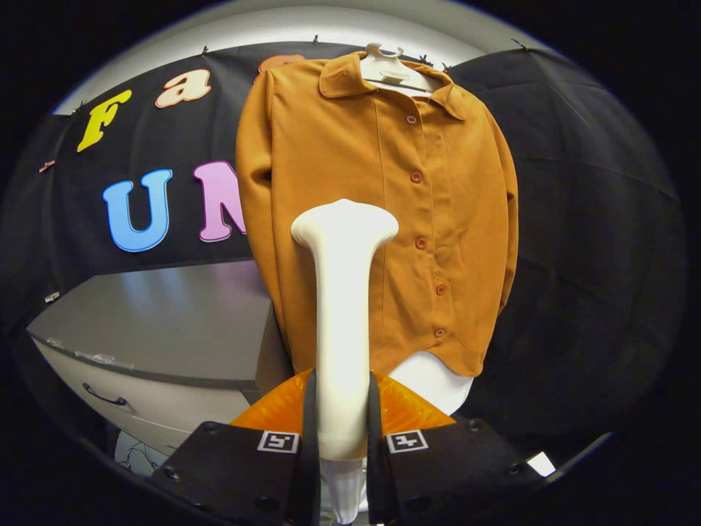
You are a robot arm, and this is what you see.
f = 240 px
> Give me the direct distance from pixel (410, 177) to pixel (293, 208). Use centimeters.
15.2 cm
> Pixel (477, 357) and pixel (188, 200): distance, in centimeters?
93.1 cm
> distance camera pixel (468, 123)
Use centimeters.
27.8 cm
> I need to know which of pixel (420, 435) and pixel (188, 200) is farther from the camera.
pixel (188, 200)
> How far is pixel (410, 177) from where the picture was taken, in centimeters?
28.1 cm
